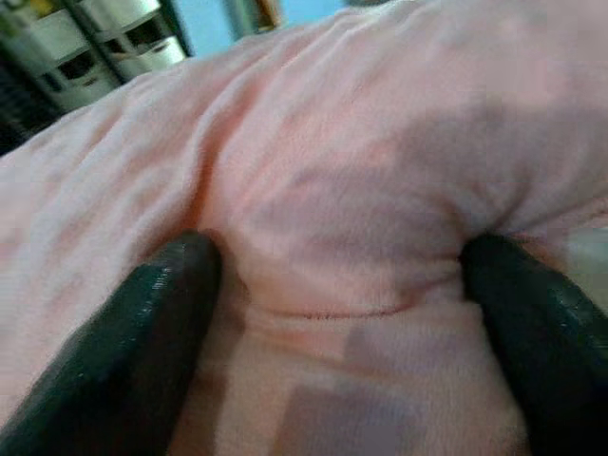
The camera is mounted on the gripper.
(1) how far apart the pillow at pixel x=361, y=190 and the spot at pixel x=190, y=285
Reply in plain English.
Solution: About 0.043m, straight-line.
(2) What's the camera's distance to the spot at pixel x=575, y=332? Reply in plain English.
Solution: 0.063m.
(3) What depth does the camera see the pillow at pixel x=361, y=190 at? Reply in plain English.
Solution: The depth is 0.088m.
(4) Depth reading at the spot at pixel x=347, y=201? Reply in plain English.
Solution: Looks like 0.087m.
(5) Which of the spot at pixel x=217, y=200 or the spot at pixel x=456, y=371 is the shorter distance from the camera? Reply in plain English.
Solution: The spot at pixel x=456, y=371, I think.
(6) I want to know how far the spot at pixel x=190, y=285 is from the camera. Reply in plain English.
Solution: That's 0.084m.
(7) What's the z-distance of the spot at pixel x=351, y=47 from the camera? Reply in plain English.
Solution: Maybe 0.115m.
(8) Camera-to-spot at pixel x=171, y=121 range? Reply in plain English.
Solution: Somewhere near 0.127m.
